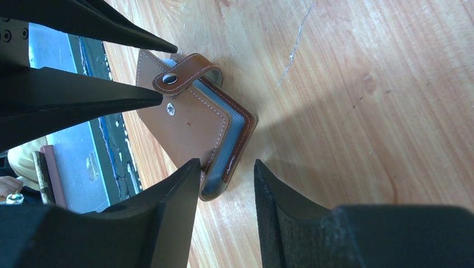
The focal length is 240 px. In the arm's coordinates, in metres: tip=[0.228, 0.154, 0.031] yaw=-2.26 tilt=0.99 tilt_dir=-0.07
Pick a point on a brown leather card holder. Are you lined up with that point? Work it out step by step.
Brown leather card holder: at (201, 125)
Going straight down, the gripper lands at: (228, 163)
Error right in the picture ≈ -0.014 m
Error up in the picture ≈ 0.023 m
Picture right, in the arm's axes = (cos(yaw), sin(yaw)) = (cos(-2.26), sin(-2.26)) = (-0.636, -0.772)
Picture up, in the arm's axes = (-sin(yaw), cos(yaw)) = (0.772, -0.636)
Move = error right * picture right + error up * picture up = -0.014 * (-0.636, -0.772) + 0.023 * (0.772, -0.636) = (0.027, -0.004) m
New position = tip + move = (0.228, 0.154) + (0.027, -0.004) = (0.255, 0.150) m
Length of the move = sqrt(0.027^2 + (-0.004)^2) = 0.027 m
Lined up (within 0.02 m)? 0.027 >= 0.02, so no
